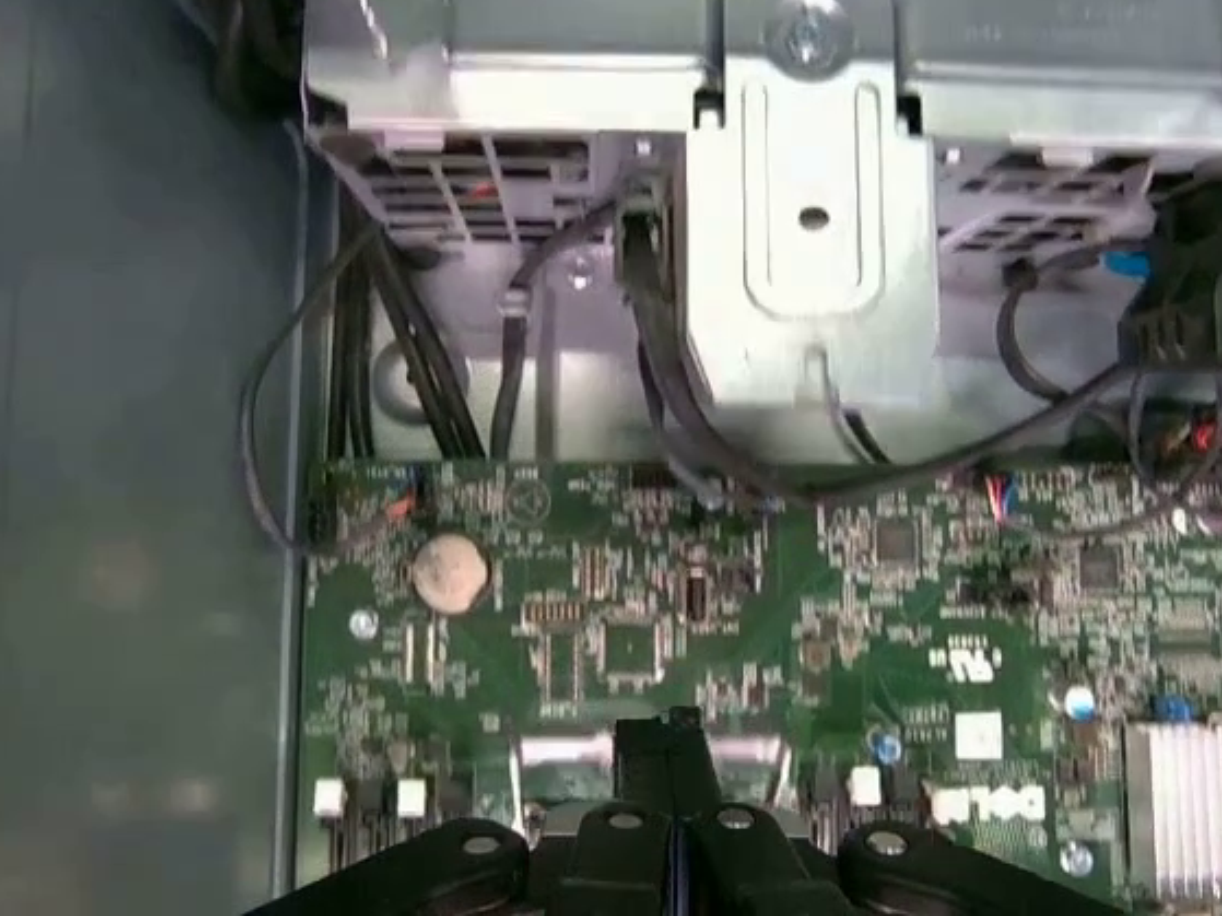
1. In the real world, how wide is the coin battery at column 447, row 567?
2.1 cm
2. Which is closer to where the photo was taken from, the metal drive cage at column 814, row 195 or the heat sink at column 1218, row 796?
the metal drive cage
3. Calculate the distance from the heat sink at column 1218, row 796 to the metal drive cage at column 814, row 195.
20.1 cm
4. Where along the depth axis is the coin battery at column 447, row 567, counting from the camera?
23.1 cm
